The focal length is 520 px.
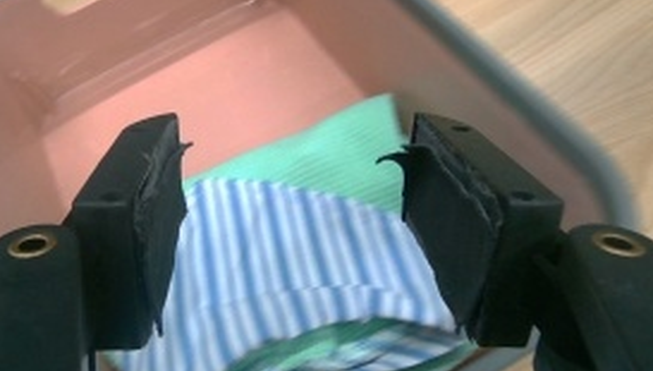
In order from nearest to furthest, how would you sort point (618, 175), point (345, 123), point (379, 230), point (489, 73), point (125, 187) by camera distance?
point (125, 187)
point (618, 175)
point (489, 73)
point (379, 230)
point (345, 123)

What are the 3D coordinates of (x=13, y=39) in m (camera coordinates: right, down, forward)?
(-0.174, -0.081, 0.265)

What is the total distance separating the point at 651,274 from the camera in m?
0.070

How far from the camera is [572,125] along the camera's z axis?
0.578ft

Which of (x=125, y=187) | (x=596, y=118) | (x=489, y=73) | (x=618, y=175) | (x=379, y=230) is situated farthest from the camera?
(x=596, y=118)

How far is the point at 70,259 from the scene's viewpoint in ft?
0.216

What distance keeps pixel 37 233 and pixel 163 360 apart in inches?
5.58

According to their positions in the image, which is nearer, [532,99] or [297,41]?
[532,99]

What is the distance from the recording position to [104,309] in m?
0.077

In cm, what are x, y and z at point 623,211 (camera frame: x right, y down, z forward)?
(8.5, 0.7, 16.2)

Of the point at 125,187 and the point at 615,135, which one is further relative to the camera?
the point at 615,135

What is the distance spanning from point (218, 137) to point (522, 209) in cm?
22.8

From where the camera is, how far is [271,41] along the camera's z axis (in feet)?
1.036

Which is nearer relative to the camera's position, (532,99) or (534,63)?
(532,99)

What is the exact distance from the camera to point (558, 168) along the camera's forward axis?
0.180 m

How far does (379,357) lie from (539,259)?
143mm

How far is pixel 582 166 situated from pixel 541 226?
0.346 ft

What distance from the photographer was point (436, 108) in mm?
232

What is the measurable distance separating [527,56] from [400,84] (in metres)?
0.095

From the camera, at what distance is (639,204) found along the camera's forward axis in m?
0.253

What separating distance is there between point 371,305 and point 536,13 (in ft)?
0.683

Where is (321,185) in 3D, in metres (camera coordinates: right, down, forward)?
(-0.003, 0.000, 0.242)

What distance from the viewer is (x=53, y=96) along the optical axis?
30.5 cm
